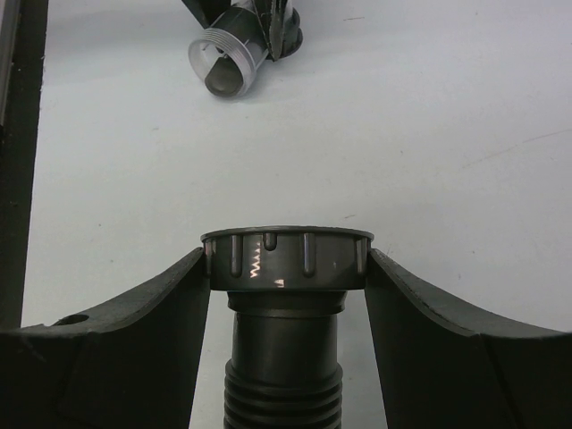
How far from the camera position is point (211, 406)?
22.0 cm

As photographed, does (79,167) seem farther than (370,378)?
Yes

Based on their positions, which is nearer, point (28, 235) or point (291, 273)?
point (291, 273)

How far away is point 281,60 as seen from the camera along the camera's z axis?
35.7 cm

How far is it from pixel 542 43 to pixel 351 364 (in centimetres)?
40.8

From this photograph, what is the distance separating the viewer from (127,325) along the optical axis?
72mm

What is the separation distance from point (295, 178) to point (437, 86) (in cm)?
18.3

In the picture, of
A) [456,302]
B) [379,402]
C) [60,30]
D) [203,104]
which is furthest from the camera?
[60,30]

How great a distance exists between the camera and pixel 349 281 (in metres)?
0.123

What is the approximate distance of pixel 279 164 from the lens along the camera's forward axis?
30.2cm

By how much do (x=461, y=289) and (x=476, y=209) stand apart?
0.073 metres

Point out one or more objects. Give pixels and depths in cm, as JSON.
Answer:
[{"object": "black ribbed hose", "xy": [284, 381], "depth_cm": 11.6}]

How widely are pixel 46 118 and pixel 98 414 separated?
1.089 feet

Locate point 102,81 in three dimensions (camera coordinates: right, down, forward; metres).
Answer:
(-0.180, -0.133, 0.334)

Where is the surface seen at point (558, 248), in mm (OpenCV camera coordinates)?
(220, 25, 280)

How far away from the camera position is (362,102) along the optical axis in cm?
33.6

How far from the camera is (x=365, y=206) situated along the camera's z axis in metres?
0.289

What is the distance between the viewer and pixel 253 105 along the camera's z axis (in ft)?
1.077
